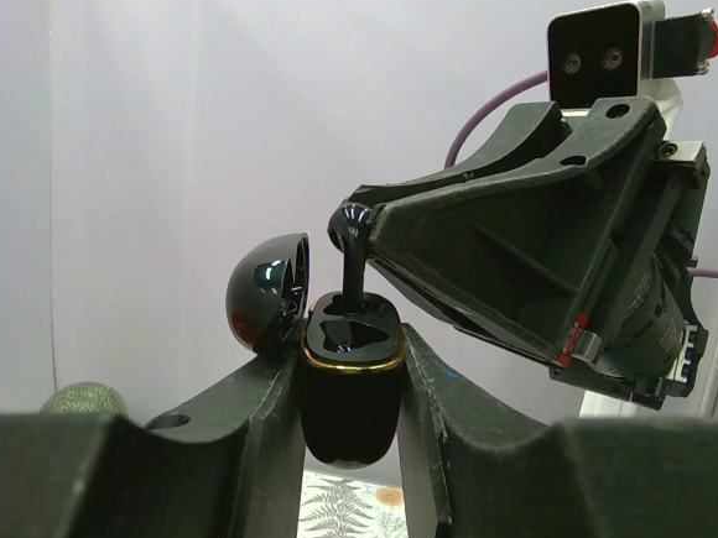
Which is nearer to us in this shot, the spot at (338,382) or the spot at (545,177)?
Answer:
The spot at (338,382).
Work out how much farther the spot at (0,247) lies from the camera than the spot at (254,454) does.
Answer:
25.7 inches.
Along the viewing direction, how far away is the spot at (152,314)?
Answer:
31.2 inches.
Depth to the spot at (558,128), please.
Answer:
7.9 inches.
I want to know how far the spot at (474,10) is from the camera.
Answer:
25.0 inches.
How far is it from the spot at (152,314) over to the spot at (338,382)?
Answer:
30.0 inches.
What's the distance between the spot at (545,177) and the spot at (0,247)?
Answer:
32.2 inches.
